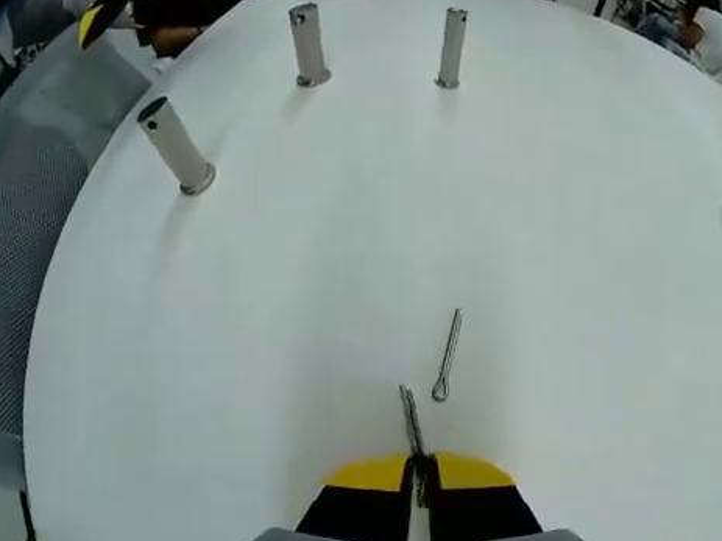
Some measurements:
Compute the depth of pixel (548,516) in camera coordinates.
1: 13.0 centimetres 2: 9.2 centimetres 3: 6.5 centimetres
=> 2
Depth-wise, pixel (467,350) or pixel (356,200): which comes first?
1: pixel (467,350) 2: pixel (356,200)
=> 1
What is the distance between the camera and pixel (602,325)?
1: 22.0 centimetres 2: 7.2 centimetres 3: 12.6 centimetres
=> 3
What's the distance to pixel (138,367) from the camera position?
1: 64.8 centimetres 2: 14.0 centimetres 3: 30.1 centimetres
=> 2
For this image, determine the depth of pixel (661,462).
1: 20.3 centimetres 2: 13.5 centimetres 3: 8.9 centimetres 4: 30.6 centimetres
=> 3
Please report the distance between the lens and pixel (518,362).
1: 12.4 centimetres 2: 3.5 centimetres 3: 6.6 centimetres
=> 1
